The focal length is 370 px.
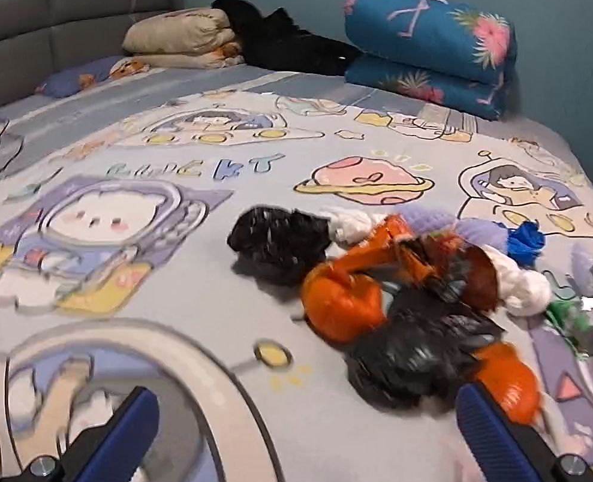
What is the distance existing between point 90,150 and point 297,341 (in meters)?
0.573

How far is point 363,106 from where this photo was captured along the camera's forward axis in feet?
3.515

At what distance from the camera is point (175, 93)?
1.163 metres

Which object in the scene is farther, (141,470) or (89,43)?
(89,43)

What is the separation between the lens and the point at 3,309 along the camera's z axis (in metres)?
0.249

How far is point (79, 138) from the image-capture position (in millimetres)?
772

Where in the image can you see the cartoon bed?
(114, 261)

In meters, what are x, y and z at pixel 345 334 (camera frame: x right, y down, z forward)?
(0.033, 0.062, 0.238)

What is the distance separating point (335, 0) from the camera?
1580mm

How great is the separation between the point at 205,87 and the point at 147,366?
4.040ft

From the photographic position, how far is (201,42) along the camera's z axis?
61.09 inches

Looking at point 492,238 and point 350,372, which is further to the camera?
point 492,238

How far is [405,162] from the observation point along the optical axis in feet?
1.881

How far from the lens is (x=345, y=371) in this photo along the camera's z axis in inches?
8.71

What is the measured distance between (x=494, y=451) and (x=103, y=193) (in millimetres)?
478

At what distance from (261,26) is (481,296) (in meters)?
1.812

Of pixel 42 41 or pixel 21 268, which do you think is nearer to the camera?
pixel 21 268

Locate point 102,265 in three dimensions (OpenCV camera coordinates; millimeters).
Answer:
(-178, 19, 306)
